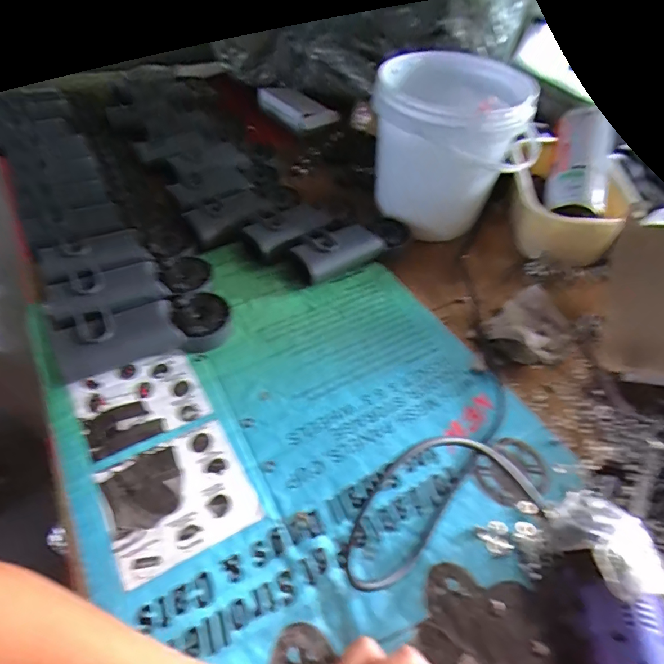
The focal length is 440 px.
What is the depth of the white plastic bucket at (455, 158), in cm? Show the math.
Endpoints: (449, 50), (449, 240)
True size ≈ 24.3 cm
Size in pixels = 240 - 50 = 190 px
Depth = focal length × true size / size in pixels = 440 × 24.3 / 190 = 56.3 cm
